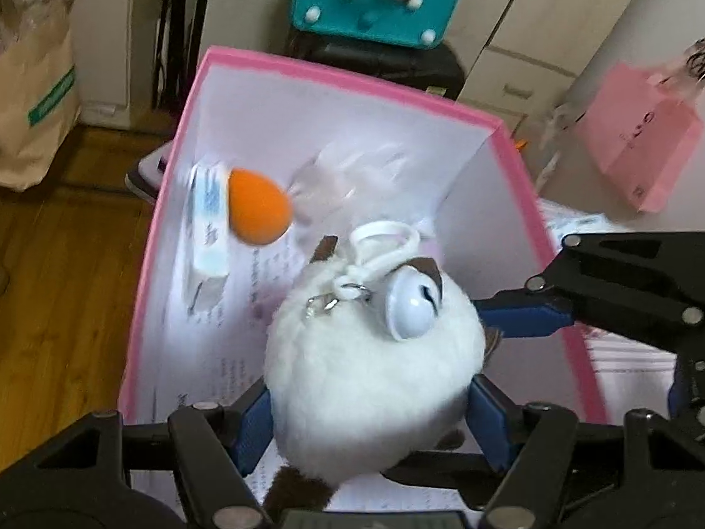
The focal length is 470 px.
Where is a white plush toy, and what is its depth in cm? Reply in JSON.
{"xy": [366, 383], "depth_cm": 13.1}
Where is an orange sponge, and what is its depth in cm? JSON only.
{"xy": [257, 206], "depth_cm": 28.1}
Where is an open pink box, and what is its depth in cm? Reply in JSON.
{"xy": [516, 171], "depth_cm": 28.3}
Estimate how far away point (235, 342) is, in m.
0.262
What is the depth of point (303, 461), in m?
0.137
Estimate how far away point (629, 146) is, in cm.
94.0
